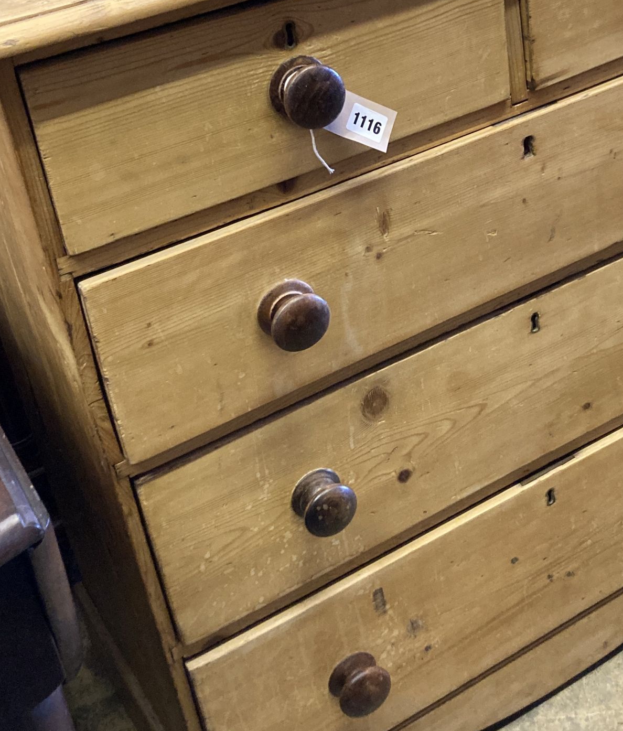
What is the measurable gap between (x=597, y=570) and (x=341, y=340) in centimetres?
52

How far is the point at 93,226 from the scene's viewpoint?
0.83 meters

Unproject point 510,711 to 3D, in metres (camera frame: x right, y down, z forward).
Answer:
(0.24, 0.41, 1.33)

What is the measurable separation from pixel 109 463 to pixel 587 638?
698mm

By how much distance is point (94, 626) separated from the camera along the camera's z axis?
1.50 meters

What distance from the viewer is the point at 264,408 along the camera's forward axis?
98cm

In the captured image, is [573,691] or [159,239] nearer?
[159,239]

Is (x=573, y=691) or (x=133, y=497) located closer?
(x=133, y=497)

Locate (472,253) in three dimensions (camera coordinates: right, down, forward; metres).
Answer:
(0.15, -0.10, 1.01)

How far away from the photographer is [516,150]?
0.99m

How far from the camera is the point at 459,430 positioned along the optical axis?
110cm

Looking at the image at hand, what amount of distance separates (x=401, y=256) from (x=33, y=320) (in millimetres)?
341

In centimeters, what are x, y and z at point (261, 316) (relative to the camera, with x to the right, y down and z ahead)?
(-4, -4, 92)

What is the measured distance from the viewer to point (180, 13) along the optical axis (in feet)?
2.61

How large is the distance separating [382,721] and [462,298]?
1.62 feet

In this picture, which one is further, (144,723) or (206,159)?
(144,723)

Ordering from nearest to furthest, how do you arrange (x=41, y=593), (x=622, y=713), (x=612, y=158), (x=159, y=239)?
1. (x=41, y=593)
2. (x=159, y=239)
3. (x=612, y=158)
4. (x=622, y=713)

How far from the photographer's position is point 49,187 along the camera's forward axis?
0.81m

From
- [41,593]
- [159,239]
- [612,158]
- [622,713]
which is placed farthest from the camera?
[622,713]

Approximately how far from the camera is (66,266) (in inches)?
33.2

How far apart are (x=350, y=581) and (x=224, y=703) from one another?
0.55ft

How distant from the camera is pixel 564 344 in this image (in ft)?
3.70

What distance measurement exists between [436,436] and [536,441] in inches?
5.5
